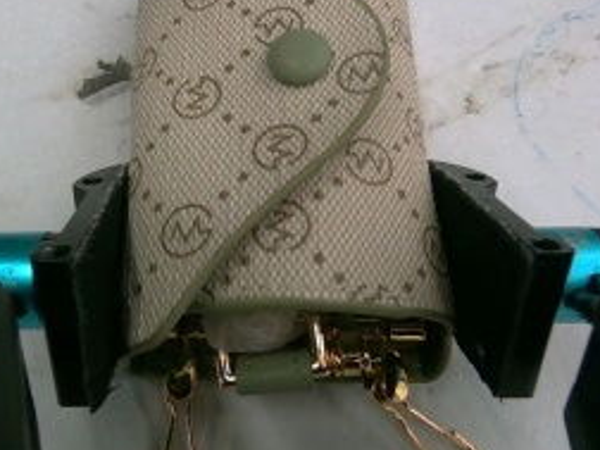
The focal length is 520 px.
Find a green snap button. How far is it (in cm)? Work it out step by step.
Pixel: (298, 58)
Endpoints: (267, 57), (332, 57)
Size in pixels = 332 - 267 = 65 px
Real size ≈ 1.0 cm
Distance from the camera = focal length × real size / size in pixels = 520 × 1.0 / 65 = 8.0 cm
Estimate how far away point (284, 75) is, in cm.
8.1
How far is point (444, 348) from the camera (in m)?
0.09
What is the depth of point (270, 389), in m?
0.09
